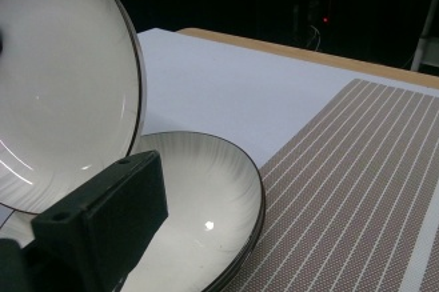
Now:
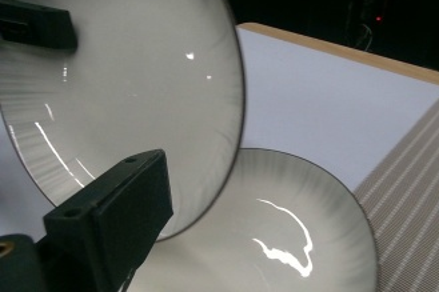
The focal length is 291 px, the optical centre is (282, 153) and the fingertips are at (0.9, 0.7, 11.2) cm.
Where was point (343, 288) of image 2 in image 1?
[236, 232]
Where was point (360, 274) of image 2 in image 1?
[248, 220]
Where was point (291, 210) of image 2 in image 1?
[205, 179]
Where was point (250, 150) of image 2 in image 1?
[170, 133]
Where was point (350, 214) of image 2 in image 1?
[248, 176]
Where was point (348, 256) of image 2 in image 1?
[243, 209]
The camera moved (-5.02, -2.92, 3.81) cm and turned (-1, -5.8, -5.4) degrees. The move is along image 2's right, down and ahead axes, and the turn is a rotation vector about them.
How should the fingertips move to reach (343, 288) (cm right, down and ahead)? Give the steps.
Same point in image 1: (236, 232)
Lens distortion: small
Corrected for the turn = (236, 232) rotated by (1, 5.8, 5.4) degrees = (259, 222)
Disparity in x = 259 − 343 = -84 px
Pixels from centre = 259 − 282 = -23 px
Depth = (focal length × move right − pixels from centre × move ahead) ÷ disparity = (291 × (-5.02) − (-23) × 3.81) ÷ (-84) = (-1460.82 − (-87.63)) ÷ (-84) = -1373.19 ÷ (-84) = 16.3 cm
Right of the camera ≈ 3.5 cm
Down from the camera ≈ 7.7 cm
From the fingertips = (right, down, depth) − fingertips = (3.5, 7.7, 16.3) − (0.9, 0.7, 11.2) = (2.6, 7.0, 5.1) cm
Would closing now pinch that exact spot? no
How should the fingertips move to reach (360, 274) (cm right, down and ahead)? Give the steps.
Same point in image 1: (248, 220)
Lens distortion: small
Corrected for the turn = (248, 220) rotated by (1, 5.8, 5.4) degrees = (272, 212)
Disparity in x = 272 − 360 = -88 px
Pixels from centre = 272 − 282 = -10 px
Depth = (focal length × move right − pixels from centre × move ahead) ÷ disparity = (291 × (-5.02) − (-10) × 3.81) ÷ (-88) = (-1460.82 − (-38.1)) ÷ (-88) = -1422.72 ÷ (-88) = 16.2 cm
Right of the camera = (x − centre x) × depth ÷ focal length = (360 − 282) × 16.2 ÷ 291 = 4.3 cm
Down from the camera = (y − centre y) × depth ÷ focal length = (274 − 153) × 16.2 ÷ 291 = 6.7 cm
From the fingertips = (right, down, depth) − fingertips = (4.3, 6.7, 16.2) − (0.9, 0.7, 11.2) = (3.4, 6.0, 5.0) cm
Would closing now pinch that exact spot? no
